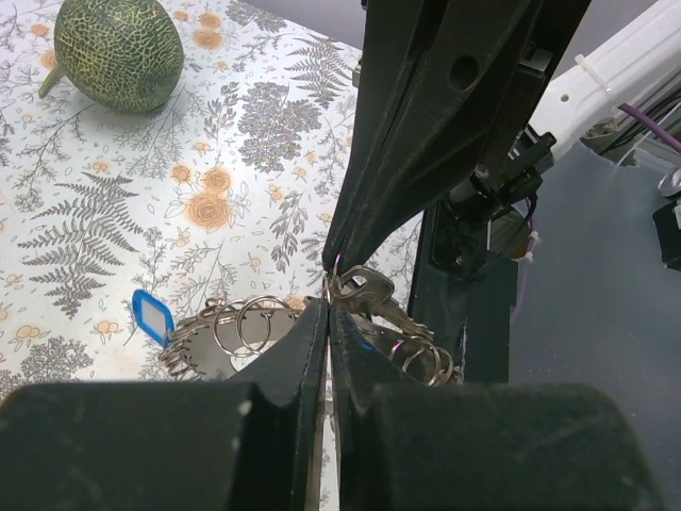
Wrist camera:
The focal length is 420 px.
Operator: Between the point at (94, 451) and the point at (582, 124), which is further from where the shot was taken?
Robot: The point at (582, 124).
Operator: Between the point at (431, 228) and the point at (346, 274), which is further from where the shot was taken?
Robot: The point at (431, 228).
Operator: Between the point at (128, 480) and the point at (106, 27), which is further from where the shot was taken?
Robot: The point at (106, 27).
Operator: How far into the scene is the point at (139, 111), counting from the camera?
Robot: 44.8 centimeters.
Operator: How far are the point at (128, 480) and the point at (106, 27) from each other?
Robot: 45.8 centimeters.
